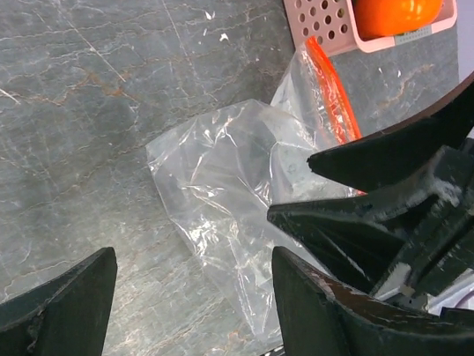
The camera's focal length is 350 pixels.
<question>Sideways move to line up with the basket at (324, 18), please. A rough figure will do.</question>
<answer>14 centimeters right.</answer>
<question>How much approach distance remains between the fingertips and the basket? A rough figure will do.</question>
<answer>29 centimeters.</answer>
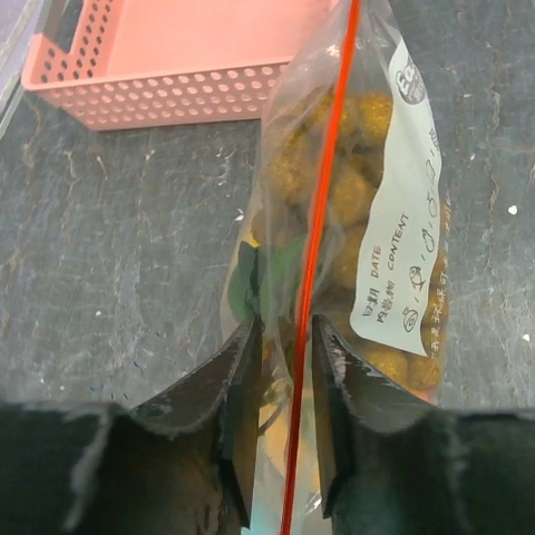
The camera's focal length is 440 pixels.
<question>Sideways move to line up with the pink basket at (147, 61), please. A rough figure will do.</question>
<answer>15 centimeters left.</answer>
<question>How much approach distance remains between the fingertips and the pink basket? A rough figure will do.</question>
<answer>40 centimeters.</answer>
